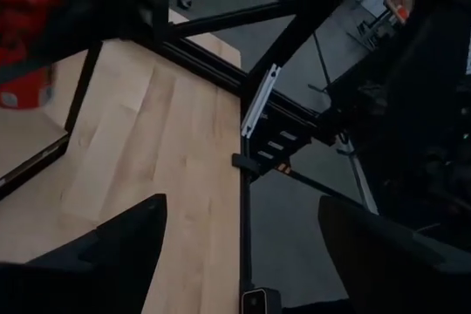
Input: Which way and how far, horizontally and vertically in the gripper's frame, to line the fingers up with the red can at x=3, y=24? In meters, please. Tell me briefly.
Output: The gripper should go 0.157 meters left and 0.077 meters up.
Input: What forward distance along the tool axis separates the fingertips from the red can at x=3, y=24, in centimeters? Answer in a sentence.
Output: Measured along the approach axis, the fingertips are short of the red can at x=3, y=24 by 11.2 centimeters.
